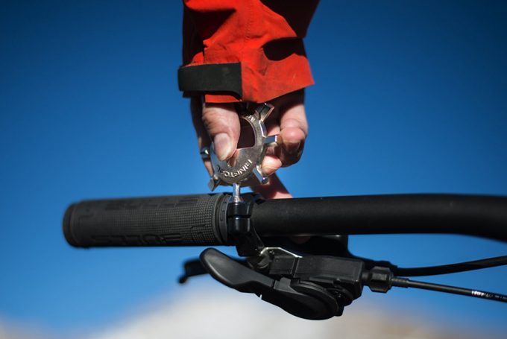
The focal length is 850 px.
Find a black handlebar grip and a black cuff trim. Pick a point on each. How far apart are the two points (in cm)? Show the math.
Black handlebar grip: pixel (147, 222), depth ≈ 54.9 cm
Black cuff trim: pixel (211, 78), depth ≈ 53.8 cm
Offset in the image plane ≈ 10.1 cm
Depth offset = 54.9 - 53.8 = 1.1 cm
Straight-line distance = √(offset in the image plane² + depth offset²) = √(10.1² + 1.1²) = 10.2 cm
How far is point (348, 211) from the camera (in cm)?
48.9
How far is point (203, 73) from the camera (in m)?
0.543
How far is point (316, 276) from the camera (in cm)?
51.5
